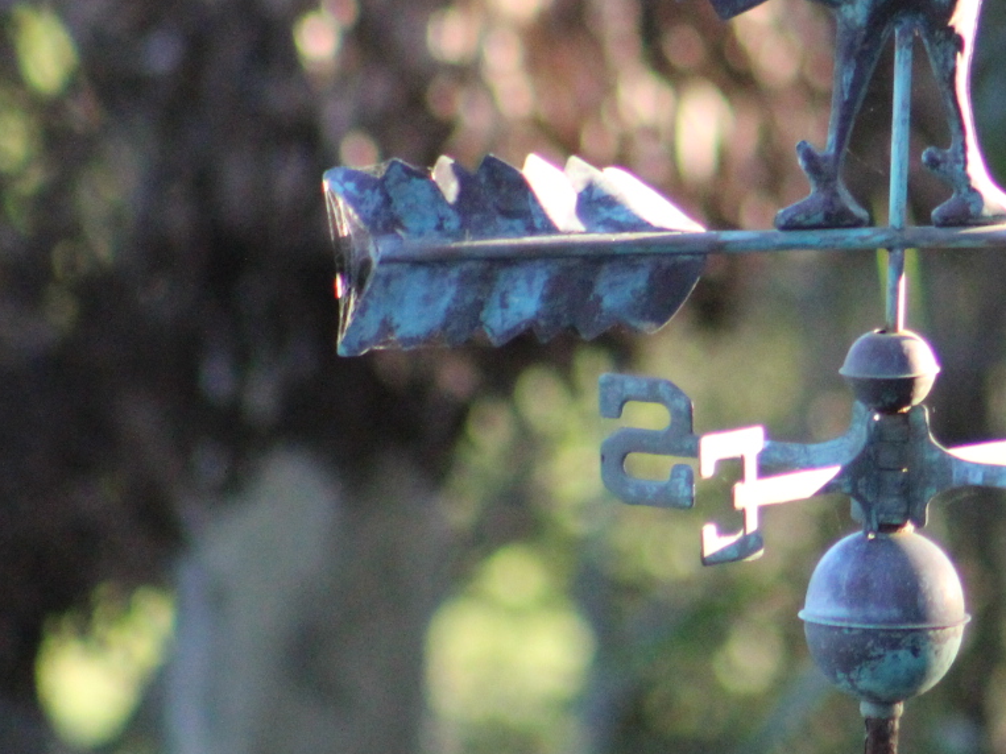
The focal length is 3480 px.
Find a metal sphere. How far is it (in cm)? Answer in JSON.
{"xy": [885, 616], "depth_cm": 190.5}
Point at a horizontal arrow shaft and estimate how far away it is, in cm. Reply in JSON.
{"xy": [768, 244], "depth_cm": 196.0}
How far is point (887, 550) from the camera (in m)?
1.937
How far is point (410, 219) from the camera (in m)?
1.951
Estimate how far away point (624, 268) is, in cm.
201.5
